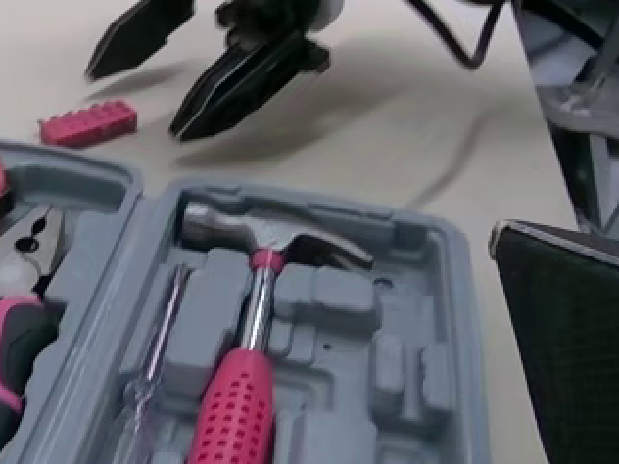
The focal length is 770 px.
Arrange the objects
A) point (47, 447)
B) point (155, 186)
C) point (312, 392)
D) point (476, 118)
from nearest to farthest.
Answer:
point (47, 447)
point (312, 392)
point (155, 186)
point (476, 118)

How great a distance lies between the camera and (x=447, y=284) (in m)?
0.289

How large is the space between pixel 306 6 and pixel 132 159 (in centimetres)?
10.5

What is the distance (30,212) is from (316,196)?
0.360 feet

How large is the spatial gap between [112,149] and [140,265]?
118 millimetres

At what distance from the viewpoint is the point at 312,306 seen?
10.57 inches

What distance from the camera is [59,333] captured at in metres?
0.233

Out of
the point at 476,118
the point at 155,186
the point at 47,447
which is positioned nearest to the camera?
the point at 47,447

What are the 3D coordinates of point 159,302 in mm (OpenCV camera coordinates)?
(-51, 24, 253)

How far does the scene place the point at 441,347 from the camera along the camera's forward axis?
26.2 centimetres

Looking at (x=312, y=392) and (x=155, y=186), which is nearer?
(x=312, y=392)

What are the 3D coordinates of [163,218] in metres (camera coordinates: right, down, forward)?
(-0.055, -0.005, 0.282)

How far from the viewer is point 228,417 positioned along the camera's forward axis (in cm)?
21.9

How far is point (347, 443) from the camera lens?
0.220m

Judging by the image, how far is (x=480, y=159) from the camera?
40.9 cm

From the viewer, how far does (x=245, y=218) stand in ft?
0.963

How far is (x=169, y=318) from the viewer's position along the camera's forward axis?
0.249m

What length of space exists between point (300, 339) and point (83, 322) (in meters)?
0.075

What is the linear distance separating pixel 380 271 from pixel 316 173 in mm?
84

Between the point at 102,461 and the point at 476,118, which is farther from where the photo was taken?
the point at 476,118

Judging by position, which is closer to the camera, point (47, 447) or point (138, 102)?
point (47, 447)

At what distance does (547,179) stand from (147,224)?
216mm

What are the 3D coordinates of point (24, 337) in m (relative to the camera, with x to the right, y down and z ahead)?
(-0.087, 0.032, 0.223)
